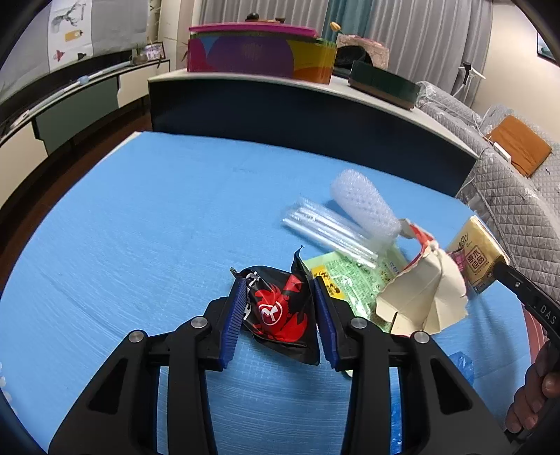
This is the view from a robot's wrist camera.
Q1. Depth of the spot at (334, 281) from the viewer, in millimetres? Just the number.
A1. 158

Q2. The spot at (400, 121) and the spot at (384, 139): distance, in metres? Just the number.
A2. 0.038

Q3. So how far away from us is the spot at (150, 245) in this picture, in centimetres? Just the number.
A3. 15.8

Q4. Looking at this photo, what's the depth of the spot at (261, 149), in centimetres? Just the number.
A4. 28.8

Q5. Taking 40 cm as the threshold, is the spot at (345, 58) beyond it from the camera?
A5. Yes

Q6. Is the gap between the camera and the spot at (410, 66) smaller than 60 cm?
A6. No

